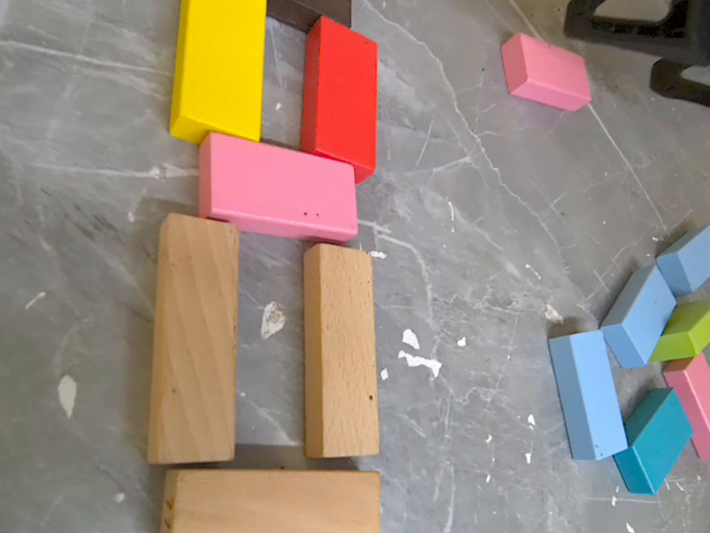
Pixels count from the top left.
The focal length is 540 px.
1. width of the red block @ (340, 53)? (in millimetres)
about 32 mm
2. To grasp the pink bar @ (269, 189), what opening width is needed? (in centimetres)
about 3.1 cm
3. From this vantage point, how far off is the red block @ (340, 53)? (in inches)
about 9.1 in
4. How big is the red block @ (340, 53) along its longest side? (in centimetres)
about 5.8 cm
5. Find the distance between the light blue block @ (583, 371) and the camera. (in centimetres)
about 27.8 cm
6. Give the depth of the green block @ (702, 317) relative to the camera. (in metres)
about 0.327 m
